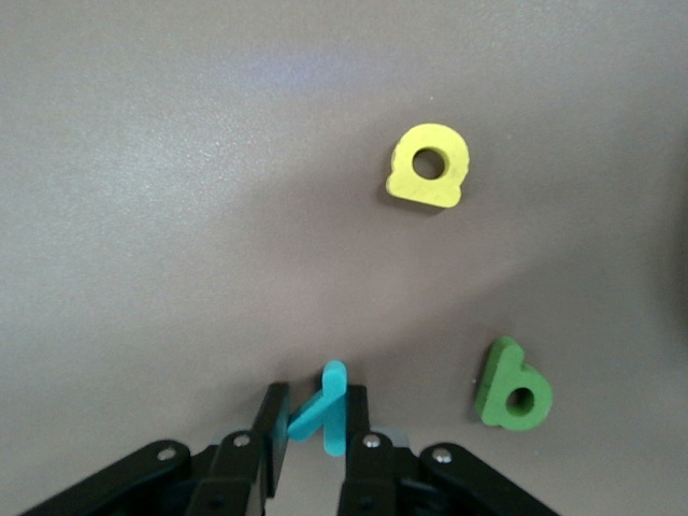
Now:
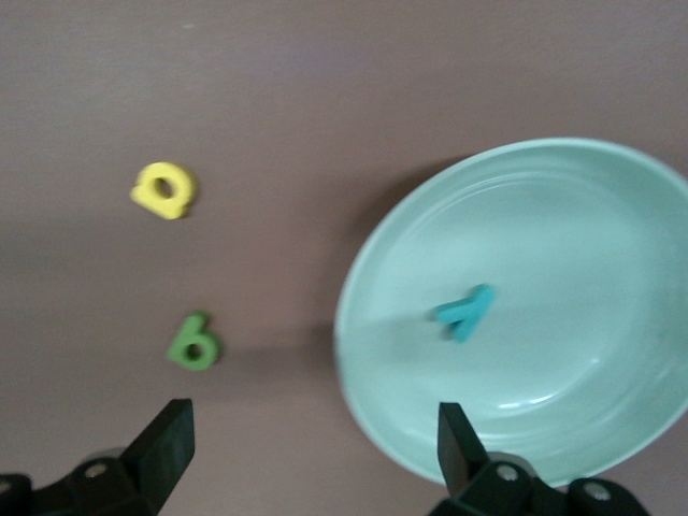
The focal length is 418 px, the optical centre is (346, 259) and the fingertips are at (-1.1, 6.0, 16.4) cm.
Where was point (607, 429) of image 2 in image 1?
out of view
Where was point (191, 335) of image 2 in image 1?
[517, 373]
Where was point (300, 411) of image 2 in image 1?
out of view
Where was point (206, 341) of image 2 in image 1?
[537, 381]
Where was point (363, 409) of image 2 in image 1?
out of view
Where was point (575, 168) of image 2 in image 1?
out of view
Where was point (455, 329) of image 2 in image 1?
out of view
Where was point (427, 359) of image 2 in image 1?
out of view
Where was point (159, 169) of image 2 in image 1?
[423, 135]
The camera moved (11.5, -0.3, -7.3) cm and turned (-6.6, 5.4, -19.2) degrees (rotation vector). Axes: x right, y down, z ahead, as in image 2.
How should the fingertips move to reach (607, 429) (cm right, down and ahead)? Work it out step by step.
Same point in image 1: out of view, so can't triangulate
Estimated depth: about 24.0 cm
Right of the camera: about 15.2 cm
Down from the camera: about 9.9 cm
Offset = (right, down, depth) - fingertips = (15.2, 9.9, 24.0) - (-1.1, 6.0, 16.4) = (16.3, 3.9, 7.6) cm
Between the fingers? no
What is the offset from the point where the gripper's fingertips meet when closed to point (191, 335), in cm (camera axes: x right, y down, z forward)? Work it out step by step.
Same point in image 1: (517, 373)
Lens distortion: small
Without the rotation = (517, 373) rotated by (6.6, -5.4, 19.2) degrees = (433, 361)
Disparity in x = 433 - 191 = 242 px
Pixels from centre = 433 - 346 = 87 px
Depth = (focal length * move right - pixels from centre * move ahead) / disparity = (418 * 11.5 - 87 * (-7.3)) / 242 = (4807 - (-635.1)) / 242 = 5442.1 / 242 = 22.5 cm
Right of the camera = (x - centre x) * depth / focal length = (191 - 346) * 22.5 / 418 = -8.3 cm
Down from the camera = (y - centre y) * depth / focal length = (335 - 259) * 22.5 / 418 = 4.1 cm
Offset = (right, down, depth) - fingertips = (-8.3, 4.1, 22.5) - (-1.1, 6.0, 16.4) = (-7.2, -1.9, 6.1) cm
Between the fingers? no
